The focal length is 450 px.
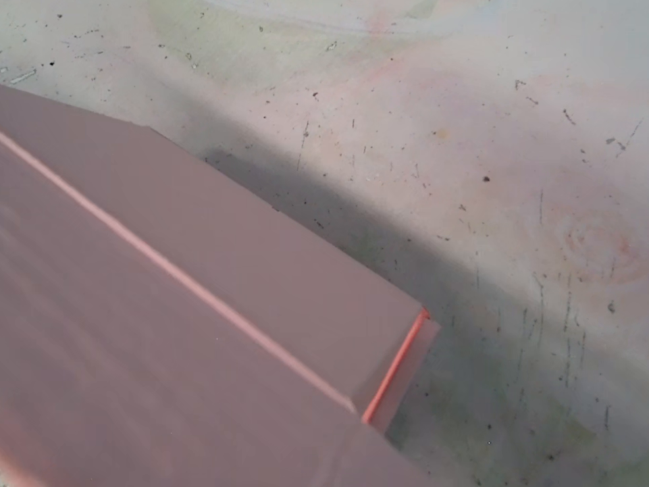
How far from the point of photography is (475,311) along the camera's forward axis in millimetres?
214

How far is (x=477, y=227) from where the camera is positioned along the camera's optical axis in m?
0.23

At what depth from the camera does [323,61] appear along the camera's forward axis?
27.0 centimetres

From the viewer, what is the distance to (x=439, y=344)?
209mm

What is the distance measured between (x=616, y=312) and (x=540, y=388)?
0.161 ft

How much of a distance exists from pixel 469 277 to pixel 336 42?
0.504ft

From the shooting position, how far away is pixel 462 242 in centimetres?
22.6

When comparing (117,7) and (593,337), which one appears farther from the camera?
(117,7)

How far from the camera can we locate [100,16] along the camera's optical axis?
288 millimetres

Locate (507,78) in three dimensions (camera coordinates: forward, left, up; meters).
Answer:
(0.264, -0.104, 0.090)

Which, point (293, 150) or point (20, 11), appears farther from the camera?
point (20, 11)

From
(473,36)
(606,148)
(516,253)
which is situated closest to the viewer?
(516,253)

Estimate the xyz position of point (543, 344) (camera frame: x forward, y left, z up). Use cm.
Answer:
(20.9, -9.3, -3.9)

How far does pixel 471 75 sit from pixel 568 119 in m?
0.06

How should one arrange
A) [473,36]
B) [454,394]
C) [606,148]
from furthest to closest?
[473,36] > [606,148] > [454,394]

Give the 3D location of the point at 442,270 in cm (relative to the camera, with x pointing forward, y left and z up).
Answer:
(22.1, -5.4, -1.1)

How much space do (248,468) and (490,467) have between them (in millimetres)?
147

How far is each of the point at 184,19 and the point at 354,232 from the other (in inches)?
7.09

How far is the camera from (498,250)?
225 millimetres

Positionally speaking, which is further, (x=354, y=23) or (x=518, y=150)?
(x=354, y=23)

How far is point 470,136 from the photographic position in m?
0.25

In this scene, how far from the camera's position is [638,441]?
19.6 centimetres

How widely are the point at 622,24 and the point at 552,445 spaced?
23.2cm
